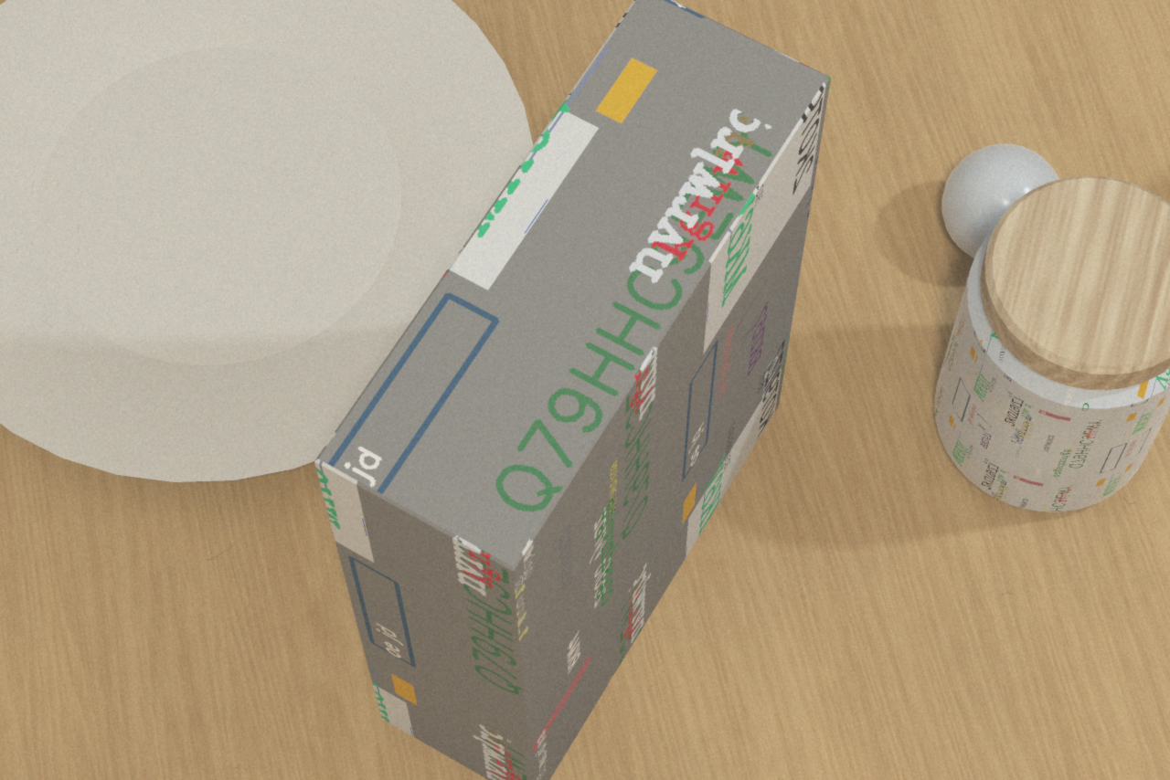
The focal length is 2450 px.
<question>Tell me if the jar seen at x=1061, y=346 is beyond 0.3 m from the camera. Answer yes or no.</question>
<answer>Yes</answer>
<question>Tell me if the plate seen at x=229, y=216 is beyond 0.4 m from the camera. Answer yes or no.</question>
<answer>Yes</answer>
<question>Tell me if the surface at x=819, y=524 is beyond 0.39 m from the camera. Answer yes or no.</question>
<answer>Yes</answer>
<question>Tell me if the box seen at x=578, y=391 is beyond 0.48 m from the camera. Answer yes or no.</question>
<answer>Yes</answer>
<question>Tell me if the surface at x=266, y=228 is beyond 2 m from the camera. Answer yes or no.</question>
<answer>No</answer>
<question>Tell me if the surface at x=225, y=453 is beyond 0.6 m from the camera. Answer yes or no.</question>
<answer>Yes</answer>
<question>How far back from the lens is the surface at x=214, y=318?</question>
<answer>0.867 m</answer>
